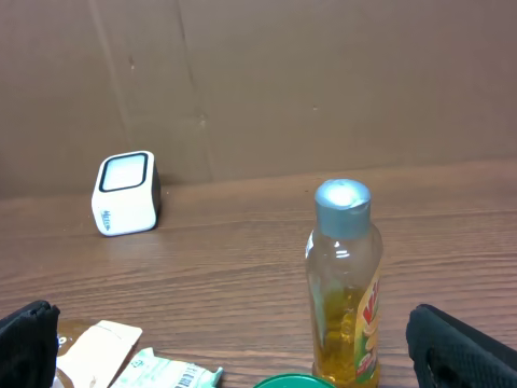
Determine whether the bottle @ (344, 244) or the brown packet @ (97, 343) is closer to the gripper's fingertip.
The bottle.
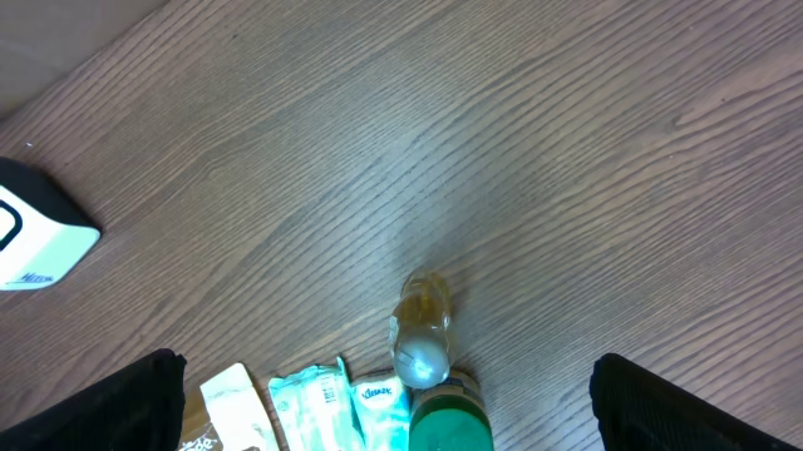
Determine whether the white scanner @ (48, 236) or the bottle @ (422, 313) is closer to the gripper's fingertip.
The bottle.
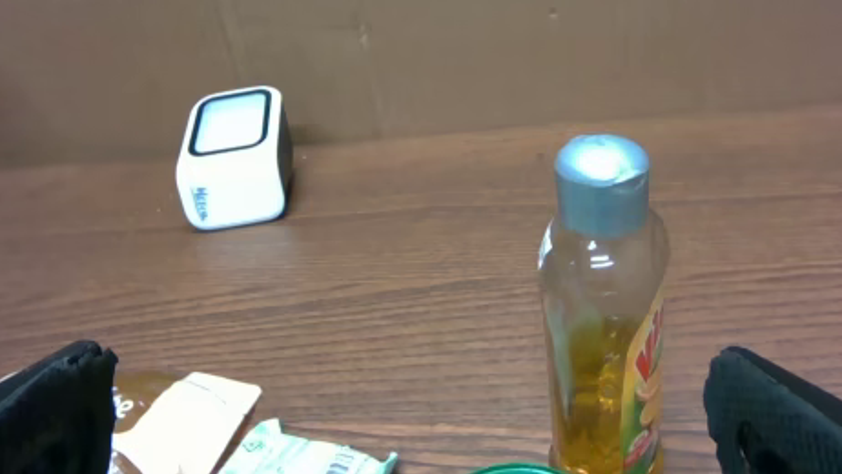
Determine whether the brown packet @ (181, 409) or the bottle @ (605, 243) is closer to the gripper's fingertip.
The bottle.
